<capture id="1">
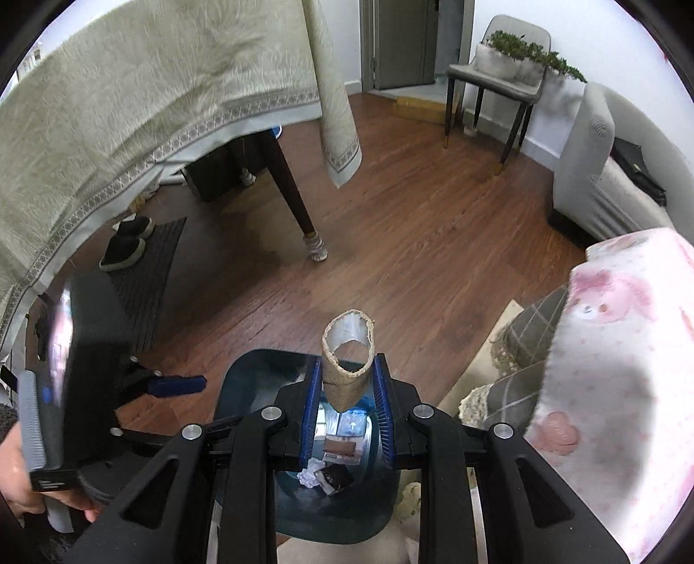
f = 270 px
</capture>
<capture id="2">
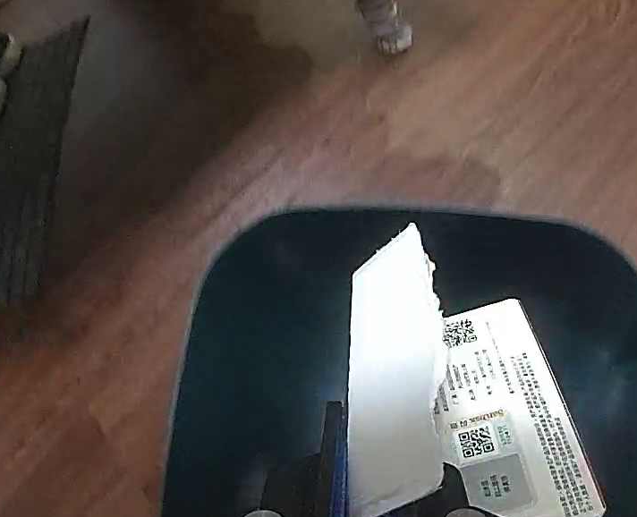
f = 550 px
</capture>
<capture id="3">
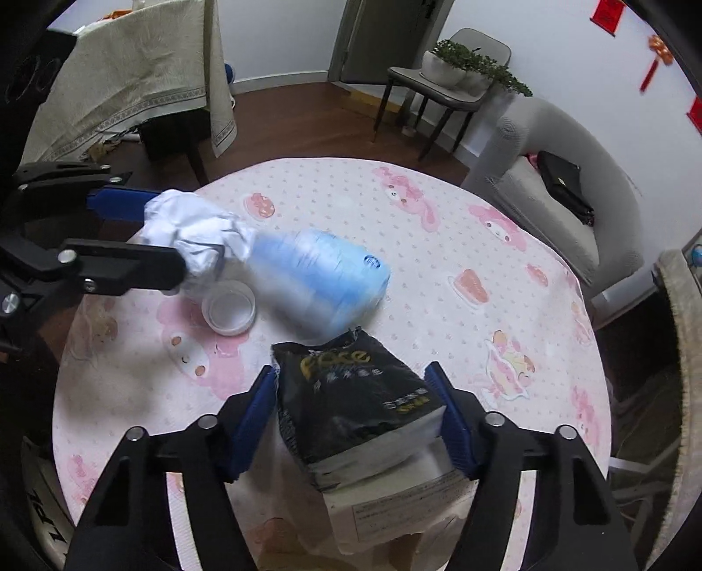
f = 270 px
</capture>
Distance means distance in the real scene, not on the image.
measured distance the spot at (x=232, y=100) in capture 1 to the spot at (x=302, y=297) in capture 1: 50.0cm.
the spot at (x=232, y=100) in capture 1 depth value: 26.8cm.
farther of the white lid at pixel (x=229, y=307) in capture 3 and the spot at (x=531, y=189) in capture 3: The spot at (x=531, y=189) in capture 3.
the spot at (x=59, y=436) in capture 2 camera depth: 59.7cm.
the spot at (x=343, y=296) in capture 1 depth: 68.1cm.
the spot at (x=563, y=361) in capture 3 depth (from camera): 18.2cm.
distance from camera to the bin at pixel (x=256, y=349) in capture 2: 31.9cm.
